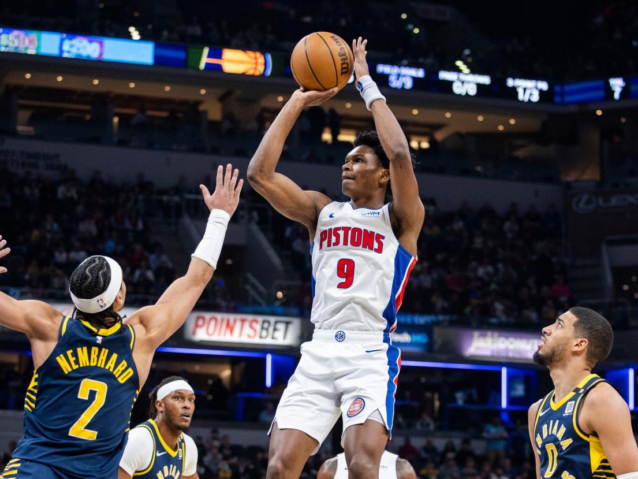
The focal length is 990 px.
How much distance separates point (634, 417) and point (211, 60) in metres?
16.6

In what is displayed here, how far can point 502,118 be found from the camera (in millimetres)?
36937

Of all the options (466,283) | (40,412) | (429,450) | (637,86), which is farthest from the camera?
(637,86)

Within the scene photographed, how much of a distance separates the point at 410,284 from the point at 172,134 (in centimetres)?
1025

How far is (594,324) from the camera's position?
5907 millimetres

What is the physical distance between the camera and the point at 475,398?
27.2 meters

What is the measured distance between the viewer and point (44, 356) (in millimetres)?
4805

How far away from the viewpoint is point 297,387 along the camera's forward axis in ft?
19.5

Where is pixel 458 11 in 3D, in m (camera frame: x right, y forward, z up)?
(5.64, 40.05, 9.24)

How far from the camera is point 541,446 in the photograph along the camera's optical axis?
5.73m

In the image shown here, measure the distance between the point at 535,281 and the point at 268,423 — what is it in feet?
33.6

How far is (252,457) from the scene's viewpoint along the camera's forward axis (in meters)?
20.5

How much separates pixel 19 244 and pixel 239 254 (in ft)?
23.0

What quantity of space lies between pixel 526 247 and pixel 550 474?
2595cm

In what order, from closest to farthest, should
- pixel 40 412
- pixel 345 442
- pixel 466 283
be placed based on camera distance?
1. pixel 40 412
2. pixel 345 442
3. pixel 466 283

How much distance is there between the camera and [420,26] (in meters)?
37.9

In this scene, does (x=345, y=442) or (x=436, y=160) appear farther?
(x=436, y=160)

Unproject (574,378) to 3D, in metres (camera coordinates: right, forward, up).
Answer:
(1.51, 5.82, -0.82)

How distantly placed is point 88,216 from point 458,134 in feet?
54.5

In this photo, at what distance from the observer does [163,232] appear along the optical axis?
90.9 ft

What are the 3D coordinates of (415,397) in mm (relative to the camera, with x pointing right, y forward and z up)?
(2535, 25857, -4134)

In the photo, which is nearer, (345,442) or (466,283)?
(345,442)

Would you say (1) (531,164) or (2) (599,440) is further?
(1) (531,164)
